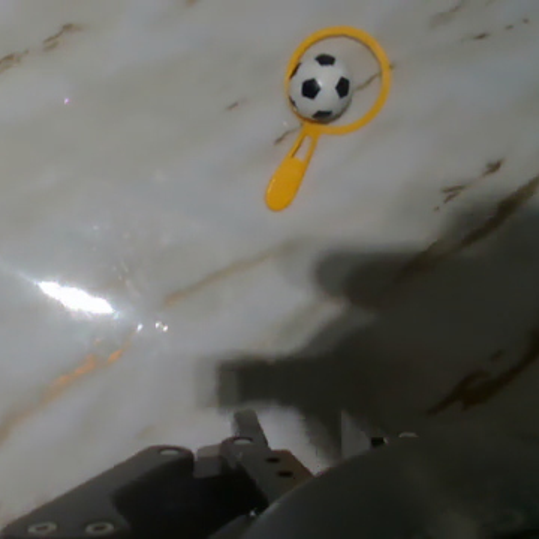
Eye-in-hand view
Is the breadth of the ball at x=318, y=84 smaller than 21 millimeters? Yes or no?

no

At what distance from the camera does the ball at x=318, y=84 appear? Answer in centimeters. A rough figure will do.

The estimated depth of the ball at x=318, y=84 from the camera is 36 centimeters.

